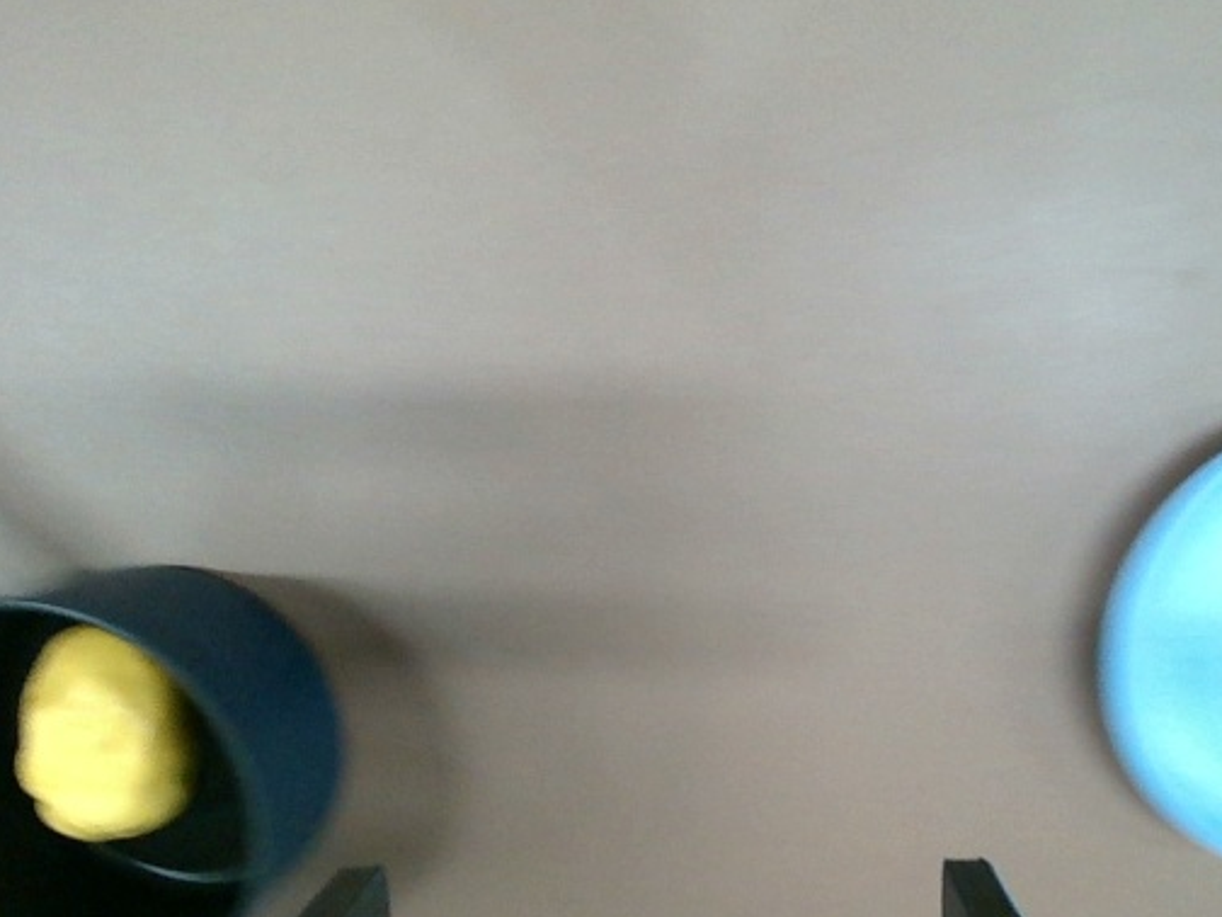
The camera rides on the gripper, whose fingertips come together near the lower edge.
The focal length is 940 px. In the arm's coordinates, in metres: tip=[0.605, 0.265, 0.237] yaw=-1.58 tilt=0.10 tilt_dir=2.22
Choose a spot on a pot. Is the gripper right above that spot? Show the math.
Pot: pixel (287, 726)
Going straight down, the gripper lands at: (743, 575)
Error right in the picture ≈ -0.183 m
Error up in the picture ≈ -0.054 m
Picture right, in the arm's axes = (cos(yaw), sin(yaw)) = (cos(-1.58), sin(-1.58)) = (-0.009, -1.000)
Picture up, in the arm's axes = (-sin(yaw), cos(yaw)) = (1.000, -0.009)
Move = error right × picture right + error up × picture up = -0.183 × (-0.009, -1.000) + (-0.054) × (1.000, -0.009) = (-0.052, 0.183) m
Goal = tip + move = (0.605, 0.265) + (-0.052, 0.183) = (0.553, 0.448) m
Length of the move = √((-0.052)² + 0.183²) = 0.190 m
Lined up (within 0.02 m)? 0.190 ≥ 0.02, so no
